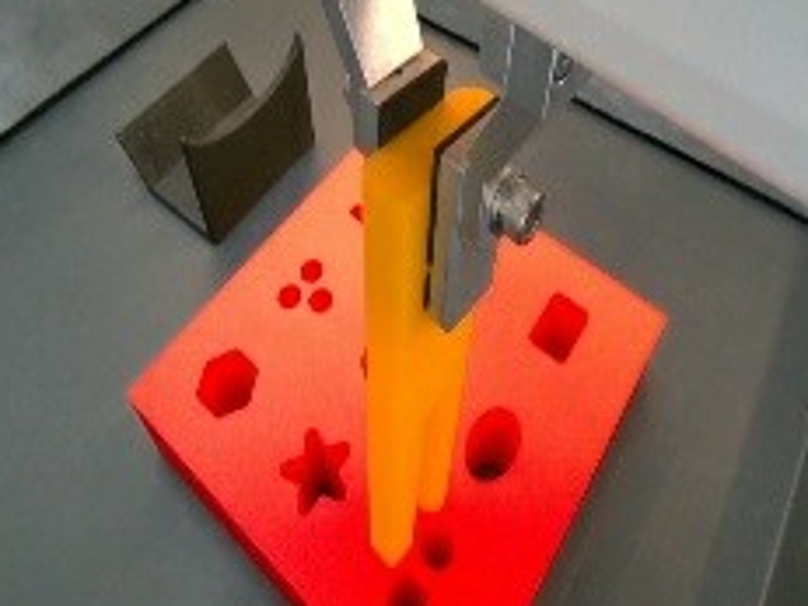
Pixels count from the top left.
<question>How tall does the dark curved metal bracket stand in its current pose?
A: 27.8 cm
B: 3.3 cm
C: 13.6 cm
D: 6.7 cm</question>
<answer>D</answer>
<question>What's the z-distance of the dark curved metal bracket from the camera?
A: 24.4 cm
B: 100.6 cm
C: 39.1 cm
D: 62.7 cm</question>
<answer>C</answer>
